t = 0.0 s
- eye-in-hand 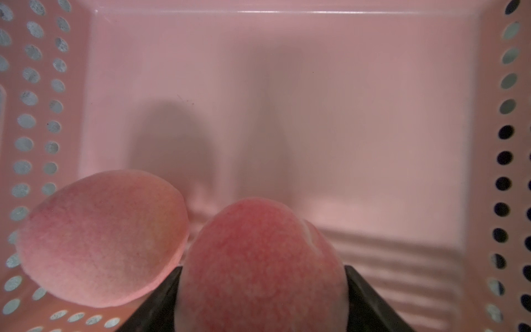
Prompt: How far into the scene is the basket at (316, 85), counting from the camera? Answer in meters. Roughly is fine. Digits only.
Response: 0.14

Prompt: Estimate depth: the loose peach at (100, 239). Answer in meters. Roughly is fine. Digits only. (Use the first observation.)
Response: 0.09

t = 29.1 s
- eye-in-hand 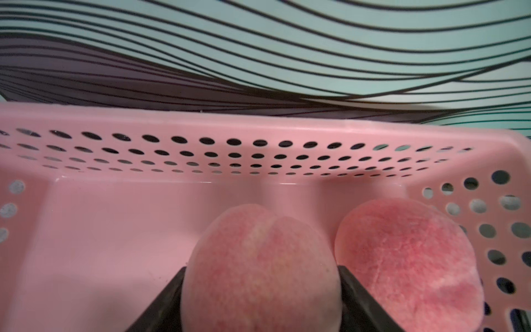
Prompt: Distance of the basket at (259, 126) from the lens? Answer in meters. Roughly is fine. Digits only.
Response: 0.09

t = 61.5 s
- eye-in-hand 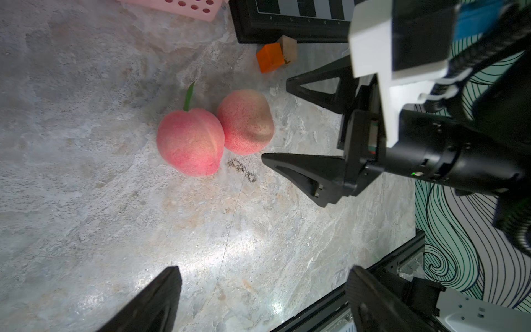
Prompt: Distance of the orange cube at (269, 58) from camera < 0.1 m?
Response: nope

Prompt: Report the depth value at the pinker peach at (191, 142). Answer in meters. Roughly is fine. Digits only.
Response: 0.21

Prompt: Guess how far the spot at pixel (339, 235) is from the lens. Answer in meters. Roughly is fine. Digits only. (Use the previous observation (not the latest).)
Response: 0.13

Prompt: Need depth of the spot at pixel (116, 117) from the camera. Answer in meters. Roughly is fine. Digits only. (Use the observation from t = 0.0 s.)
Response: 0.16

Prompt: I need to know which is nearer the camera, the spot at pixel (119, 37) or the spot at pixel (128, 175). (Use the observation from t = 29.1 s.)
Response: spot at pixel (119, 37)

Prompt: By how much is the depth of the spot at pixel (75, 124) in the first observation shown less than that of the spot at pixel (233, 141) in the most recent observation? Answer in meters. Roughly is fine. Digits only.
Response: 0.08

